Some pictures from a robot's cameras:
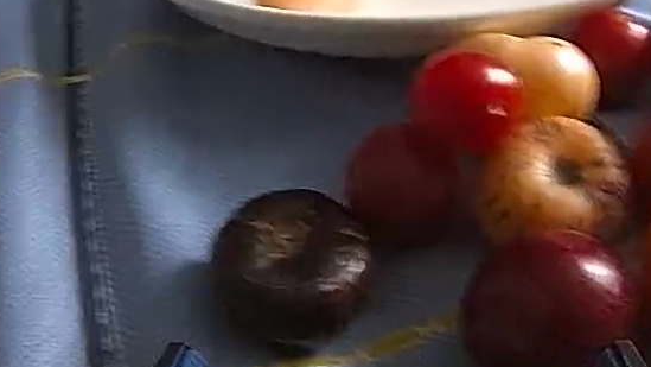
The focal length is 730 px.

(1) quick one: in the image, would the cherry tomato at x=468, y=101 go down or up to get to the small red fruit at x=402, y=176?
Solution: Down
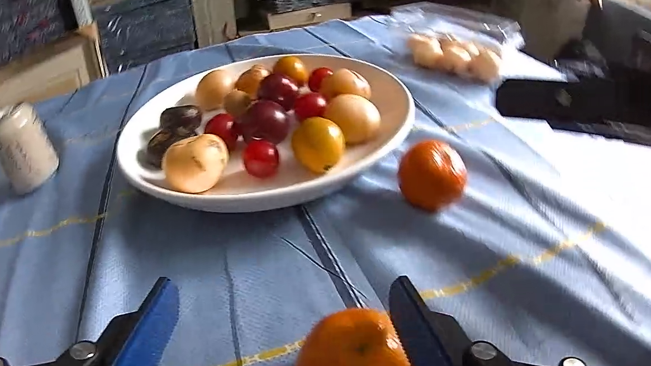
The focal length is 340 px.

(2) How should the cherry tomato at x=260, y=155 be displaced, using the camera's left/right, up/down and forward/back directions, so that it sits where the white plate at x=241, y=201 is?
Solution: 0.007m left, 0.030m down, 0.044m back
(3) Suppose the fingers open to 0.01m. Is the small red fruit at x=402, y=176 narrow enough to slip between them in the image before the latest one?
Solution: No
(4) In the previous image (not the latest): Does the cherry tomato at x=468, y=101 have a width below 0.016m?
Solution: No
